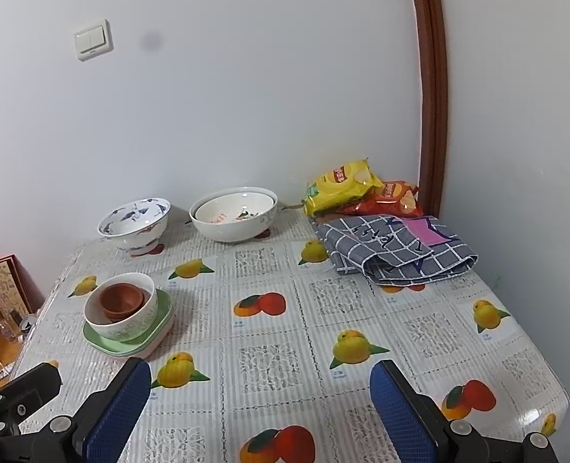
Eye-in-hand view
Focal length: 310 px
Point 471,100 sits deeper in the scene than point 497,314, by 179 mm.
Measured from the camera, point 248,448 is 278 mm away.
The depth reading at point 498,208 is 581 mm.
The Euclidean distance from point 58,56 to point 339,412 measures 927 mm.
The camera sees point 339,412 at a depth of 313 mm.
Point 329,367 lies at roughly 373 mm from the camera.
